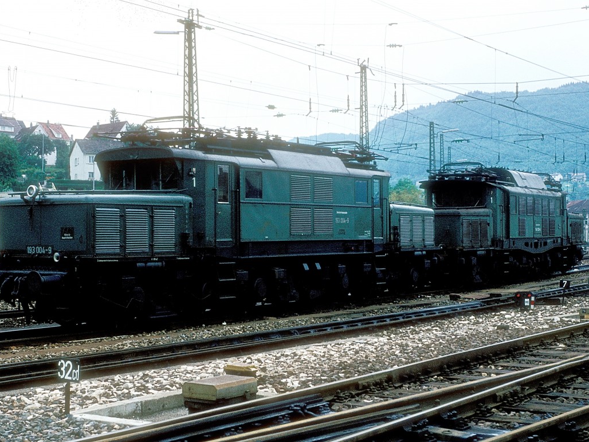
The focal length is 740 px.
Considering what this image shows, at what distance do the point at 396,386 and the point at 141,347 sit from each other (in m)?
4.70

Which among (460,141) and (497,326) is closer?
(497,326)

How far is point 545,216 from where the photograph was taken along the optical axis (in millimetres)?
30295

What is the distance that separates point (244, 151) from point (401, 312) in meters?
5.11

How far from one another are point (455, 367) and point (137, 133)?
29.2 feet

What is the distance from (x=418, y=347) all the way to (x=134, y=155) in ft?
24.0

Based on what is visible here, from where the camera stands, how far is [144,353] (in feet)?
37.5

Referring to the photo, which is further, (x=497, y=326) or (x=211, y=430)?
(x=497, y=326)

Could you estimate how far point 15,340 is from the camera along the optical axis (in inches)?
493

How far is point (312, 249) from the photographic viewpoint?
727 inches

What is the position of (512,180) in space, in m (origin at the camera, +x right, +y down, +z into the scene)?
(8.30, -1.53, 28.21)

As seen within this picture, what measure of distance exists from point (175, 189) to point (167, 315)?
262 centimetres

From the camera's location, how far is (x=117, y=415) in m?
7.86

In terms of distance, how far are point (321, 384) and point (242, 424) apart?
225 centimetres

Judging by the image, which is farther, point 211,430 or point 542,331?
point 542,331

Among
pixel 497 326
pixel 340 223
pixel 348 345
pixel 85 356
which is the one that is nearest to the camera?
pixel 85 356

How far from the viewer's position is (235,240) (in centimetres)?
1619

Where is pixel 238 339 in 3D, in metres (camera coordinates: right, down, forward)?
(-0.97, 2.04, 12.76)

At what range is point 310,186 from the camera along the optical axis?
18.2 metres

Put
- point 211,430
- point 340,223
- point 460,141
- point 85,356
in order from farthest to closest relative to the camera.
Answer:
point 460,141 > point 340,223 > point 85,356 > point 211,430

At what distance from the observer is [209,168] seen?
50.9 feet

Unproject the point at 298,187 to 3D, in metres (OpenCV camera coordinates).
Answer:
(0.09, -0.82, 17.80)

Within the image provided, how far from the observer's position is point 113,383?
30.2 ft
